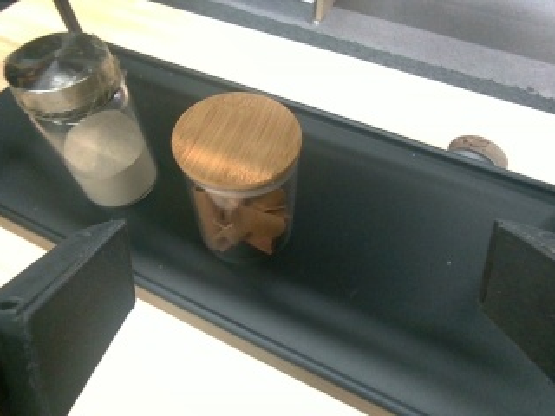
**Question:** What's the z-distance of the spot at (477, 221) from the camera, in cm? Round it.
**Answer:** Approximately 27 centimetres.

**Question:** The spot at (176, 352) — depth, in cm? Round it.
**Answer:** Roughly 23 centimetres from the viewpoint.

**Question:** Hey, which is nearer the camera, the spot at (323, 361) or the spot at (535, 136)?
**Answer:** I'd say the spot at (323, 361).

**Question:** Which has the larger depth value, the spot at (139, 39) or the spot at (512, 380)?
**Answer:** The spot at (139, 39), by depth.

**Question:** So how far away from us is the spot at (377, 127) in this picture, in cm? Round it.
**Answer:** The camera is 31 centimetres from the spot at (377, 127).

